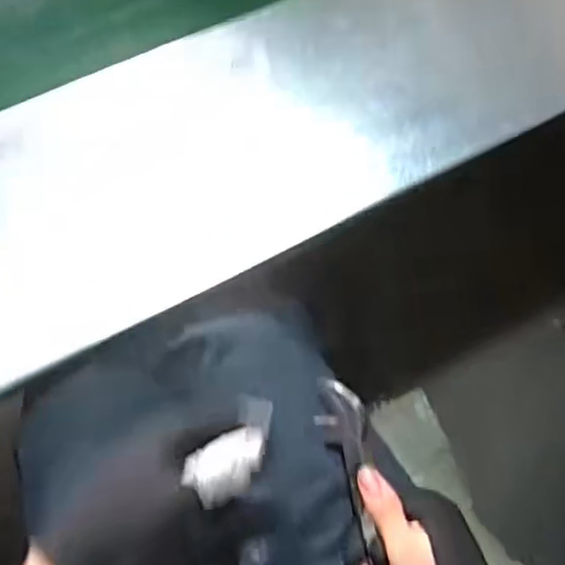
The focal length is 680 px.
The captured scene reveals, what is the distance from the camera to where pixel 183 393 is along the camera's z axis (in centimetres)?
58.4

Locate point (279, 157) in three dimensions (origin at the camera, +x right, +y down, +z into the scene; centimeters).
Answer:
(-0.4, -12.1, 62.5)

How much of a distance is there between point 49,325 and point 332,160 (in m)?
0.29

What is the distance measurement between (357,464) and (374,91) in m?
0.32

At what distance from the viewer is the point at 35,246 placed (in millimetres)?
584

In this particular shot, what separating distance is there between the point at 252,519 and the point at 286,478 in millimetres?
48

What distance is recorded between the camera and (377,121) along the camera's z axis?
0.62m

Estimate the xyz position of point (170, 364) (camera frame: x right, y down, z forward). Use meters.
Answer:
(-0.096, 0.063, 0.585)

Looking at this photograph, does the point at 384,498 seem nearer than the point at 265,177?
Yes

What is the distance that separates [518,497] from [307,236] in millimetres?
1056

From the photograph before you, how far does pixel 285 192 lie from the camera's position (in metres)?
0.62

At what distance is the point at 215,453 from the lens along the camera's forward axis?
0.44m

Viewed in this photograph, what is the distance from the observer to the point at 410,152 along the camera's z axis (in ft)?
2.01

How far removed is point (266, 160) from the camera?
62.5 centimetres

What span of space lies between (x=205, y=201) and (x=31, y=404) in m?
0.23

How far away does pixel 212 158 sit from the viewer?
0.62m

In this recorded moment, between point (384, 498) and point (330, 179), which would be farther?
point (330, 179)

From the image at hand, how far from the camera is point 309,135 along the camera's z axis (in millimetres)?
625

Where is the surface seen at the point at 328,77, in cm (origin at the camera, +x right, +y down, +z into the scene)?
(4.3, -19.7, 62.0)

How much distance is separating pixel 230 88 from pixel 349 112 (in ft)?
0.38
